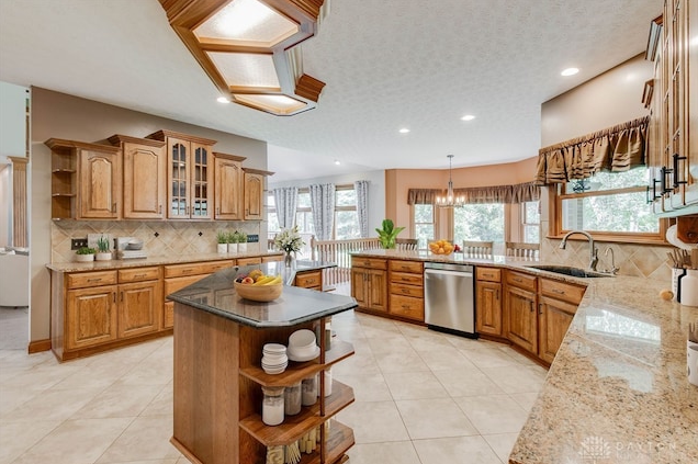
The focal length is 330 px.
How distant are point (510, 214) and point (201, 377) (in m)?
7.30

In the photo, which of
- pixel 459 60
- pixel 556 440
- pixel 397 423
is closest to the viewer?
pixel 556 440

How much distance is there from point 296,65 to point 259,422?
2164 mm

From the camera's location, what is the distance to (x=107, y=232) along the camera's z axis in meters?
3.93

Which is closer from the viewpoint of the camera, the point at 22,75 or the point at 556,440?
the point at 556,440

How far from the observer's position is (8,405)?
8.17 feet

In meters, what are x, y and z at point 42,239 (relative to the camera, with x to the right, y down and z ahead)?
(-3.26, 0.08, 3.51)

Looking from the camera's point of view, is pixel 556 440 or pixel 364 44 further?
pixel 364 44

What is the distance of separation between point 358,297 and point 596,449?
4.46m

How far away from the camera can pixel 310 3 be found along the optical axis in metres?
1.47

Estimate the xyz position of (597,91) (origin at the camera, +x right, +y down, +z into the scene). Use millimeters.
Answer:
(2384, -1346, 3158)

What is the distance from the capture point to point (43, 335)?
3.55 meters

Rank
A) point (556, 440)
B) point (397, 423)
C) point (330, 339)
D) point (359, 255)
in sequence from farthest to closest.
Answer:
point (359, 255)
point (397, 423)
point (330, 339)
point (556, 440)

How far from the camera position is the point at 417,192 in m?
8.17

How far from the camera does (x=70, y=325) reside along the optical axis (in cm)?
321

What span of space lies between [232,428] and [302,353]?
479mm

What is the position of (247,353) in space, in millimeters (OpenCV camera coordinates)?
(-483, 581, 1572)

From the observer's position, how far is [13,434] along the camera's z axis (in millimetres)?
2141

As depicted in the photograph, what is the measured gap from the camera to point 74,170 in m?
3.56

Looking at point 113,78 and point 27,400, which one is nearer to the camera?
point 27,400

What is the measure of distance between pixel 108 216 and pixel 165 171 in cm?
82

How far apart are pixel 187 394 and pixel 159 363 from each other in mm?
1671

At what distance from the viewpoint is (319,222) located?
31.2ft
